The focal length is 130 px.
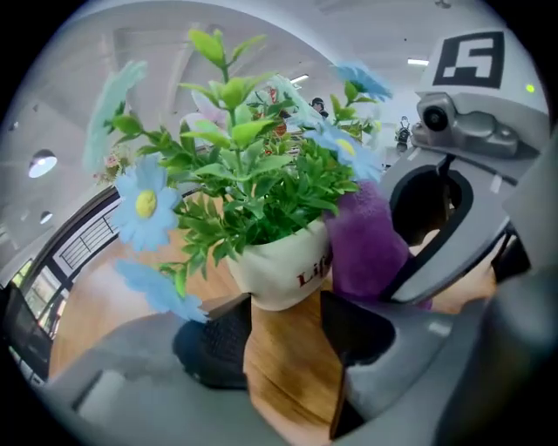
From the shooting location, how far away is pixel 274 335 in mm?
98

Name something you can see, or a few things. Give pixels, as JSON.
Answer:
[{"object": "white pot", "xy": [283, 260]}]

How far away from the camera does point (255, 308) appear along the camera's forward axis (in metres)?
0.122

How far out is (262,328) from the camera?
0.104 m

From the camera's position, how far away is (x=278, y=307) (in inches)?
4.34

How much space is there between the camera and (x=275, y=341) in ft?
0.306

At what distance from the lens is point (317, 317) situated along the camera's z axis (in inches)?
4.18

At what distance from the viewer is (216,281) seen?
6.07 inches
